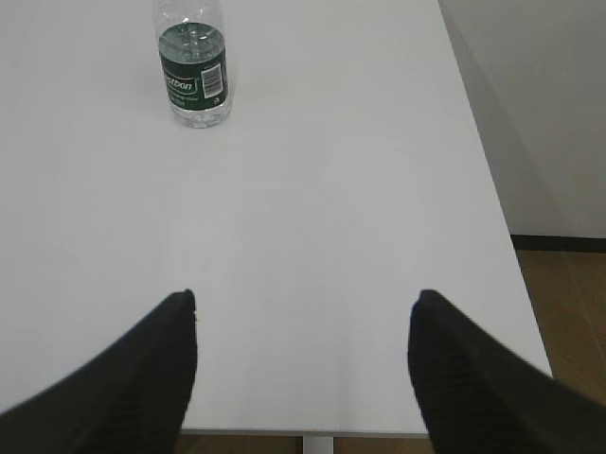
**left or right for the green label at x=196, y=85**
Left

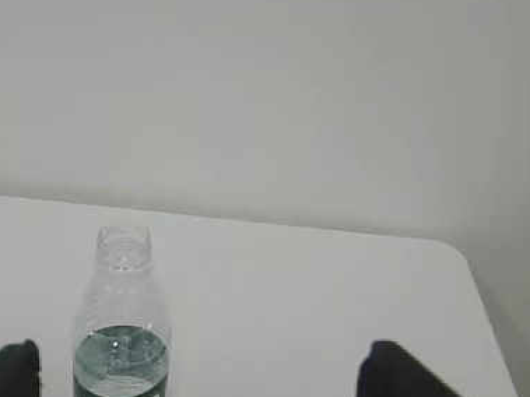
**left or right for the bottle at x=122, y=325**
Left

